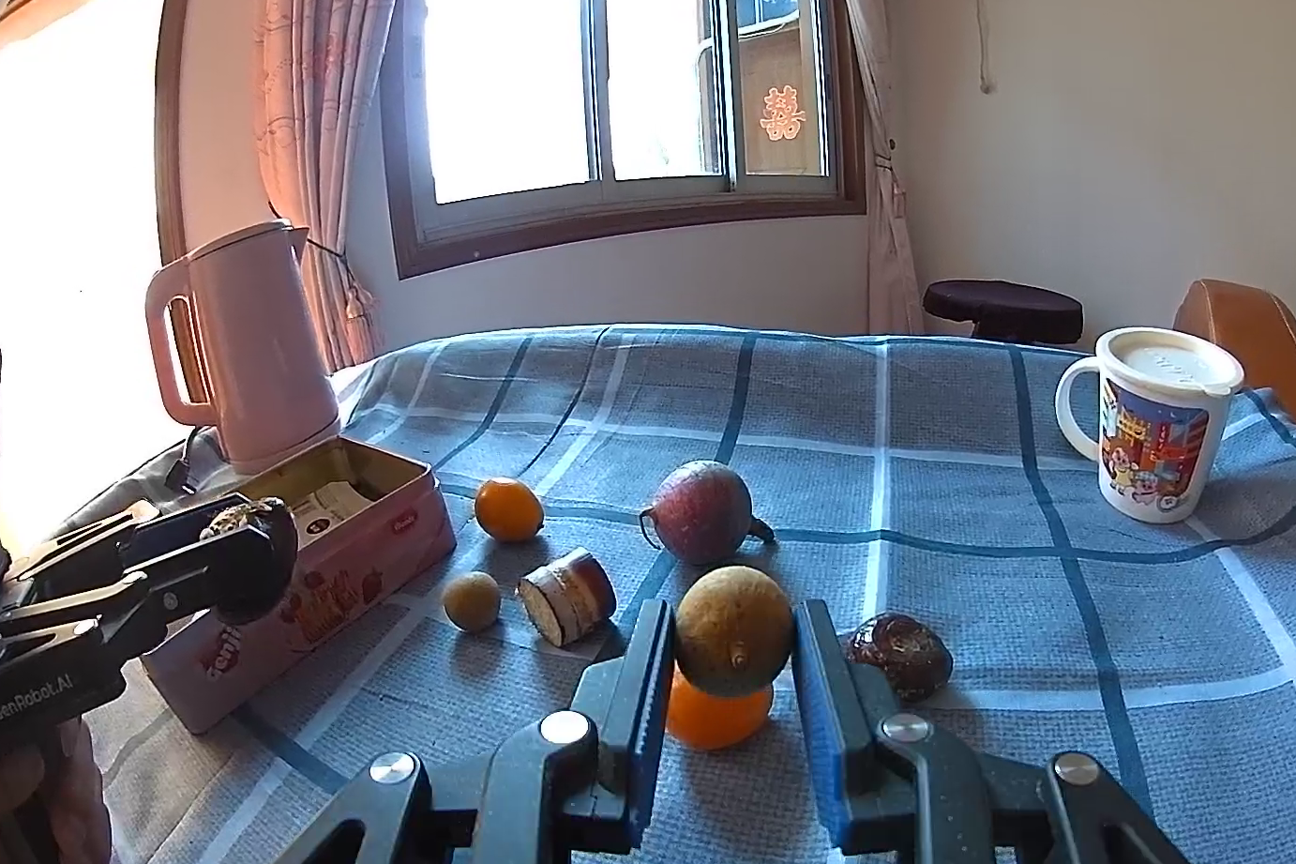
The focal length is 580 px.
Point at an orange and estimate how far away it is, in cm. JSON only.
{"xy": [510, 509], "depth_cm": 30.1}
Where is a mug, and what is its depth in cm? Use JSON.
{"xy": [1167, 386], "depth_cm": 24.0}
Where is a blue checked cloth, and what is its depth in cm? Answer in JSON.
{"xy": [1198, 644], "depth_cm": 19.1}
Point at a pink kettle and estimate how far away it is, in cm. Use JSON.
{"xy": [239, 357], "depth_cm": 39.2}
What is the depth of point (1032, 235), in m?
2.030
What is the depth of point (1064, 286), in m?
2.012
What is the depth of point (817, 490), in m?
0.345
